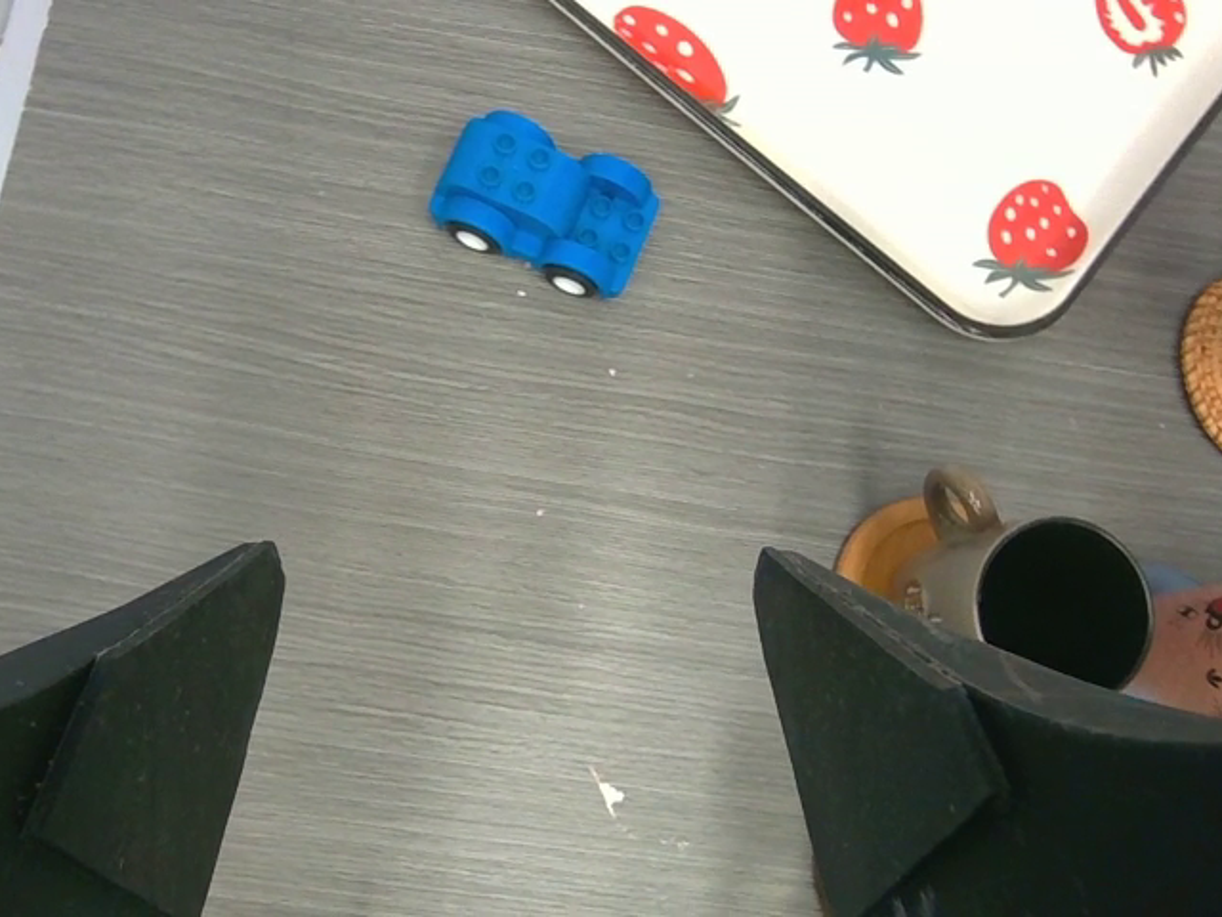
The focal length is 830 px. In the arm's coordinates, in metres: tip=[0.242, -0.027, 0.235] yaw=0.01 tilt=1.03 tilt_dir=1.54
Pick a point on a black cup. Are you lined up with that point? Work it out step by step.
Black cup: pixel (1058, 597)
Going straight down, the gripper lands at: (488, 580)
Error right in the picture ≈ 0.221 m
Error up in the picture ≈ -0.008 m
Picture right, in the arm's axes = (cos(yaw), sin(yaw)) = (cos(0.01), sin(0.01)) = (1.000, 0.010)
Picture up, in the arm's axes = (-sin(yaw), cos(yaw)) = (-0.010, 1.000)
Move = error right · picture right + error up · picture up = 0.221 · (1.000, 0.010) + (-0.008) · (-0.010, 1.000) = (0.221, -0.006) m
New position = tip + move = (0.242, -0.027) + (0.221, -0.006) = (0.463, -0.033) m
Length of the move = √(0.221² + (-0.006)²) = 0.221 m
Lined up (within 0.02 m)? 0.221 ≥ 0.02, so no
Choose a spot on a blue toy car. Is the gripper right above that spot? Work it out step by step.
Blue toy car: pixel (547, 182)
Going straight down, the gripper lands at: (488, 580)
Error right in the picture ≈ 0.024 m
Error up in the picture ≈ 0.169 m
Picture right, in the arm's axes = (cos(yaw), sin(yaw)) = (cos(0.01), sin(0.01)) = (1.000, 0.010)
Picture up, in the arm's axes = (-sin(yaw), cos(yaw)) = (-0.010, 1.000)
Move = error right · picture right + error up · picture up = 0.024 · (1.000, 0.010) + 0.169 · (-0.010, 1.000) = (0.022, 0.169) m
New position = tip + move = (0.242, -0.027) + (0.022, 0.169) = (0.264, 0.142) m
Length of the move = √(0.022² + 0.169²) = 0.170 m
Lined up (within 0.02 m)? 0.170 ≥ 0.02, so no
